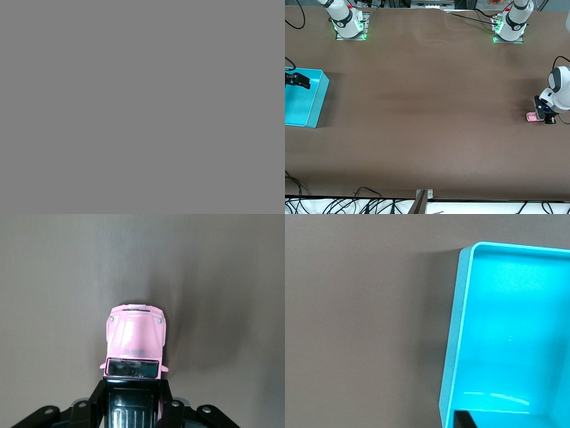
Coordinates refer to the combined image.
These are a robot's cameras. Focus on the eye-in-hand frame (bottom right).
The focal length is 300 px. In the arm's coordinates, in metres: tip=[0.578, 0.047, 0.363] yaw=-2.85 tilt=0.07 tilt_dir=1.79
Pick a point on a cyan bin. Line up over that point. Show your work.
Cyan bin: at (452, 353)
Where the gripper would land: (380, 301)
Offset right in the image ≈ 0.112 m
Offset up in the image ≈ -0.072 m
Image right, in the arm's axes = (cos(yaw), sin(yaw)) = (cos(-2.85), sin(-2.85)) = (-0.958, -0.287)
Image up, in the arm's axes = (-sin(yaw), cos(yaw)) = (0.287, -0.958)
Move = offset right * image right + offset up * image up = 0.112 * (-0.958, -0.287) + (-0.072) * (0.287, -0.958) = (-0.128, 0.037) m
Target = tip + move = (0.578, 0.047) + (-0.128, 0.037) = (0.450, 0.084) m
Distance to move = sqrt((-0.128)^2 + 0.037^2) = 0.133 m
Lined up before the move (within 0.02 m)? 0.133 >= 0.02, so no
